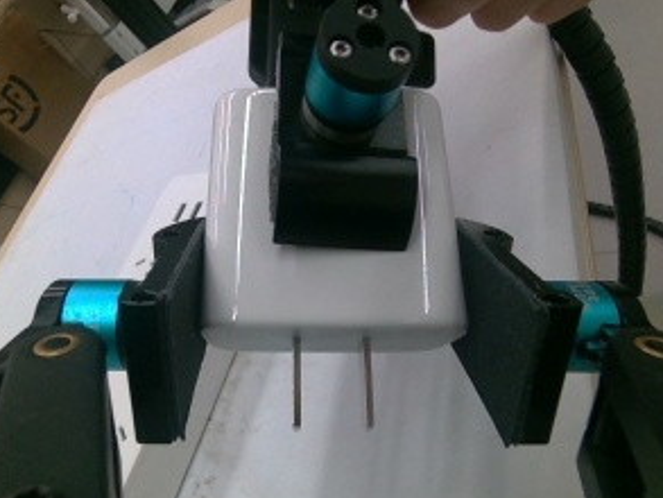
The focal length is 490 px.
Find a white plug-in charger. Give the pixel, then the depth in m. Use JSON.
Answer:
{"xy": [329, 275], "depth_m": 0.095}

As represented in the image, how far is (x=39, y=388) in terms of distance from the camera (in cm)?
5.8

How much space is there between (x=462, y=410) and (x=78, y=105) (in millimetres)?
2926

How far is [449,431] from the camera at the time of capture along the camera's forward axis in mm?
168

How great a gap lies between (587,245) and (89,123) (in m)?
0.553

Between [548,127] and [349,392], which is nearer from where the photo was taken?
[349,392]

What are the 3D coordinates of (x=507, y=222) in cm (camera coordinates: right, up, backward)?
(6.9, 1.0, -20.2)

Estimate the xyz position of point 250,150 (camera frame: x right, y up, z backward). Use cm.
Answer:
(-1.9, 2.2, -10.9)

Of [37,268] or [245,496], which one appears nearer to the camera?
[245,496]

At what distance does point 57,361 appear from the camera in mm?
63

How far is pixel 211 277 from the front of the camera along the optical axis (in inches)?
3.75

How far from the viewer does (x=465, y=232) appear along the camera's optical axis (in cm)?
10.3

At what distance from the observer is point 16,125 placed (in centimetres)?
228.1

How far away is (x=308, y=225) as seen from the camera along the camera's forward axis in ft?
0.310

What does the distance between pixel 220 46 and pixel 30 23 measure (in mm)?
2598

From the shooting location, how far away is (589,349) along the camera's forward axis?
0.274ft

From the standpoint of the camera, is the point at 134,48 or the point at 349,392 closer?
the point at 349,392
